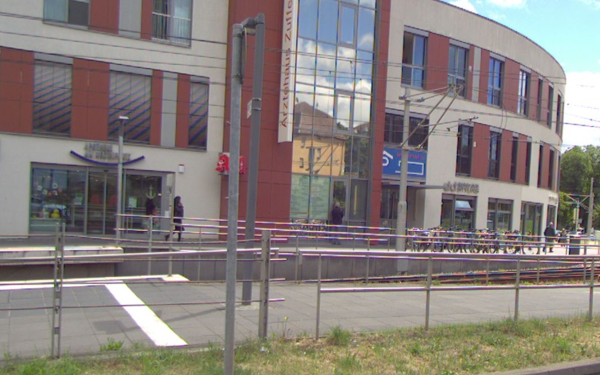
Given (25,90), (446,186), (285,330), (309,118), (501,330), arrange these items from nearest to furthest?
(285,330) < (501,330) < (25,90) < (309,118) < (446,186)

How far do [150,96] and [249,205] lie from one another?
17481mm

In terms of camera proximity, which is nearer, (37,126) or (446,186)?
(37,126)

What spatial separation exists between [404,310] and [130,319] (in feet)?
11.4

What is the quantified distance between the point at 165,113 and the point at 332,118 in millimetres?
7528

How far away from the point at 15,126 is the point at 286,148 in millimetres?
10503

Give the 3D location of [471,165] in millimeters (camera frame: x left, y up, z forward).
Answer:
(-9562, 1149, 33003)

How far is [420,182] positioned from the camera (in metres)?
29.9

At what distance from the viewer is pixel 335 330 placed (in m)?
6.28

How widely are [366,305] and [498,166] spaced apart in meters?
28.8

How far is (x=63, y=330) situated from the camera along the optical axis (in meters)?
6.21

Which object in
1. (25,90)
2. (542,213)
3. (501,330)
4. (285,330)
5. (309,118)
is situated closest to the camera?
(285,330)

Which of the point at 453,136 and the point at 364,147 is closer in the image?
the point at 364,147

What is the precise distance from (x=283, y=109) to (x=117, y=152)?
7942 mm

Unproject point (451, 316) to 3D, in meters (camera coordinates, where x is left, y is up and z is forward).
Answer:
(-1.94, -1.58, 7.43)

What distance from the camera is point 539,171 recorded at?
39.6 meters

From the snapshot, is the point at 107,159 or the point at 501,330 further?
the point at 107,159

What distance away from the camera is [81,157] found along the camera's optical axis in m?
23.3

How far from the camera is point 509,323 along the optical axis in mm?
7401

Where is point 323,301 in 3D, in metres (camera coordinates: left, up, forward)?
(-0.34, -1.54, 8.24)

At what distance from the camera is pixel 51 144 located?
75.1 ft

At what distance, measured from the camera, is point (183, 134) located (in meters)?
25.0

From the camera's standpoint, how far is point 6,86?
72.9 feet
